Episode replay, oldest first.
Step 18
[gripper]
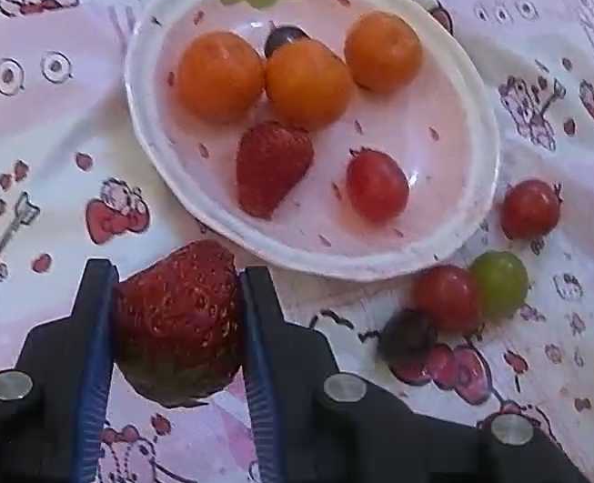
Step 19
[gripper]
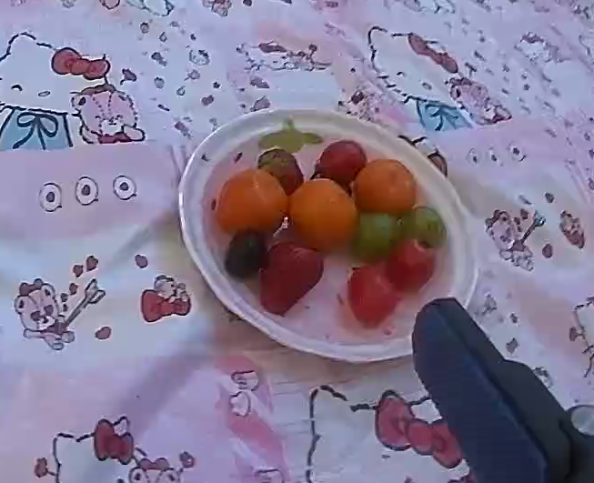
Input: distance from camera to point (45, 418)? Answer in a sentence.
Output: That's 228 millimetres.
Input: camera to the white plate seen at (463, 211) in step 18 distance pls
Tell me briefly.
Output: Looks like 267 millimetres.
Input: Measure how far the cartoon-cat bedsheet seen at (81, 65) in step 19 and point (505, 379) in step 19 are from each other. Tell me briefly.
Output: Approximately 383 millimetres.
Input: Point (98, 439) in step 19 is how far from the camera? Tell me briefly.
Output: About 231 millimetres.
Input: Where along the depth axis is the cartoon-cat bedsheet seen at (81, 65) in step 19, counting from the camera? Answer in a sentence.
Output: That's 380 millimetres.
